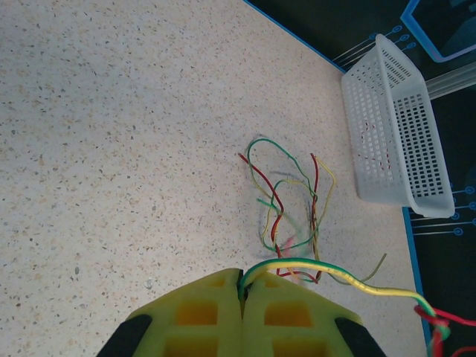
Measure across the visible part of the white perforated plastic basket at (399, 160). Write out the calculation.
True size ~ 30.0 cm
Opposite edges: (373, 47), (407, 206)
Size in pixels = sqrt((407 - 373)**2 + (206 - 47)**2) = 163 px
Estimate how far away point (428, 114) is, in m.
0.68
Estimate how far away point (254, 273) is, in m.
0.08
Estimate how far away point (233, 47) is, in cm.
42.1
